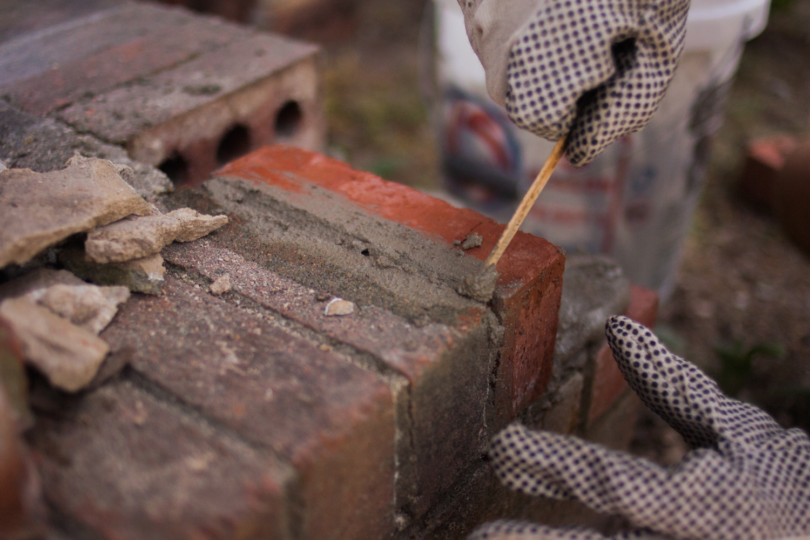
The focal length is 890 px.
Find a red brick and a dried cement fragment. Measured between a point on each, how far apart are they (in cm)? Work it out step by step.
Red brick: at (445, 226), depth ≈ 46.3 cm
Dried cement fragment: at (147, 234), depth ≈ 42.3 cm
Offset across the image ≈ 14.3 cm
Depth offset = 46.3 - 42.3 = 4.0 cm
Distance = sqrt(offset across the image^2 + depth offset^2) = sqrt(14.3^2 + 4.0^2) = 14.8 cm
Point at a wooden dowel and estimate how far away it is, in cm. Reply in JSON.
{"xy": [527, 202], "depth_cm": 43.4}
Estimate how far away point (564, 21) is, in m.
0.404
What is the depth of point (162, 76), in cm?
62.1
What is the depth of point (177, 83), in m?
0.613
